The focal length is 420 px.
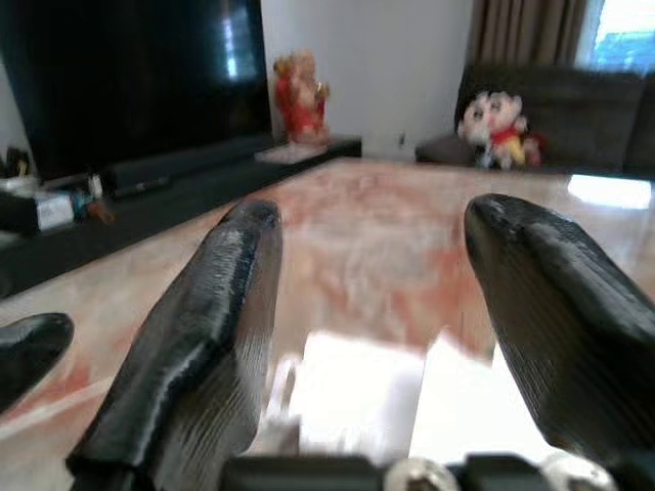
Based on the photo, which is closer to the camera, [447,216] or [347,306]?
[347,306]

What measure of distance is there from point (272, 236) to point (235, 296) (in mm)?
25

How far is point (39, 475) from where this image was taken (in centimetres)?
22.6

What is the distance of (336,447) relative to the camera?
212mm

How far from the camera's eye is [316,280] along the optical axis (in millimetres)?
422

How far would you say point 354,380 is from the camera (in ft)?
0.86

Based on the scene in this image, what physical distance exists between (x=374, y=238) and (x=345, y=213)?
0.10 meters

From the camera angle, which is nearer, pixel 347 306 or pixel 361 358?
pixel 361 358

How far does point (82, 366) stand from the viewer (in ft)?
1.03

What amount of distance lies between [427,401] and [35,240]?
3.374 ft

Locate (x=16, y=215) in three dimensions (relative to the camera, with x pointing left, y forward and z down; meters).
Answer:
(0.730, 0.965, -0.060)

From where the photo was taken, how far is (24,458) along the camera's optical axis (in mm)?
235

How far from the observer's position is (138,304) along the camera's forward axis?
397mm

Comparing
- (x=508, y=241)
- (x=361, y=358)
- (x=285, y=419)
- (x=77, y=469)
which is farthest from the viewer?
(x=361, y=358)

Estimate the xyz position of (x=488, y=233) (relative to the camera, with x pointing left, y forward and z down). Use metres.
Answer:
(-0.033, 0.085, -0.001)

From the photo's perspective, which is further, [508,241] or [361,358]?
[361,358]

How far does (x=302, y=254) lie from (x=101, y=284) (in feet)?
0.71

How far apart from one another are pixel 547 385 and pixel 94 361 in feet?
1.12

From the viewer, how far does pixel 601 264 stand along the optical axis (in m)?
0.06

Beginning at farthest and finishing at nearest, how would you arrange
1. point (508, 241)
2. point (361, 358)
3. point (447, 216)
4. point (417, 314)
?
point (447, 216) > point (417, 314) > point (361, 358) > point (508, 241)

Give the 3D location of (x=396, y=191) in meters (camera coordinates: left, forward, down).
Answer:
(-0.115, 0.700, -0.083)

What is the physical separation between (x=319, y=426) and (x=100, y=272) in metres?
0.36

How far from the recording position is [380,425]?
0.724 ft
